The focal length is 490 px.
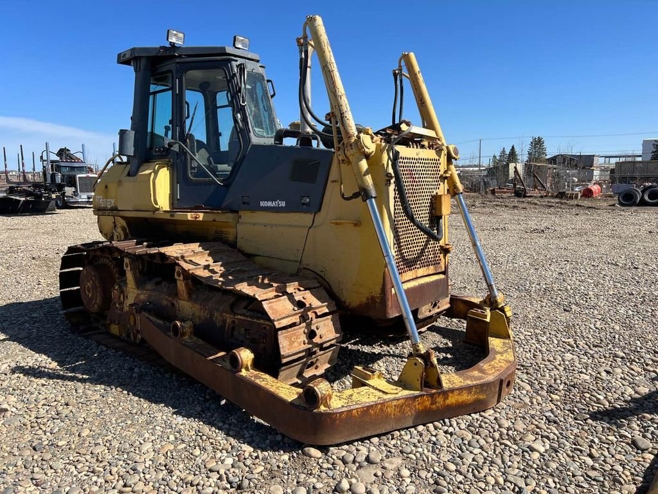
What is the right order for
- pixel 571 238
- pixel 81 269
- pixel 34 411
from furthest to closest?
pixel 571 238
pixel 81 269
pixel 34 411

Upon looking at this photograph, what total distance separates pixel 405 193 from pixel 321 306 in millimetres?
1171

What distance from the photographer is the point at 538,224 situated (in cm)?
1750

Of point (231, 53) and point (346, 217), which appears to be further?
point (231, 53)

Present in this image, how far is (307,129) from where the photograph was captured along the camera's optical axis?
5.32 m

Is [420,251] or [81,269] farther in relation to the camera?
[81,269]

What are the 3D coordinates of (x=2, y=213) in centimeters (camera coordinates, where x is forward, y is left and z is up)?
(2264, 1506, 153)

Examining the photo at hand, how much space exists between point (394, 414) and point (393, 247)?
4.52 ft

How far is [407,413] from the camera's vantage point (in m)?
3.51

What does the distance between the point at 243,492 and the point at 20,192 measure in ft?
81.1

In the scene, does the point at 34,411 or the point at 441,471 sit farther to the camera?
the point at 34,411

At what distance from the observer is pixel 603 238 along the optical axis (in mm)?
13820

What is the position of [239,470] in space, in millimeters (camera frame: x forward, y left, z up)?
(3207, 586, -1461)

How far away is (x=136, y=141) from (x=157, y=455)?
382 centimetres

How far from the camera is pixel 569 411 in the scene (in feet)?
13.1

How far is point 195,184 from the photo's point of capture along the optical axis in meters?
5.36

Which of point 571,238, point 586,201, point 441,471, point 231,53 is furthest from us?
point 586,201

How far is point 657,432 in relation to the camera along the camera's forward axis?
11.9ft

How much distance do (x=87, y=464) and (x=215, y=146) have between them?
332 cm

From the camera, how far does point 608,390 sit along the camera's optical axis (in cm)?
438

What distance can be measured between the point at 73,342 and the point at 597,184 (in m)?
34.7

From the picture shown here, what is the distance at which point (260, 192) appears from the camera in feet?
15.6

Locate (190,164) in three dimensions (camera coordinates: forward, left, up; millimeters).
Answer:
(5398, 1525, 902)
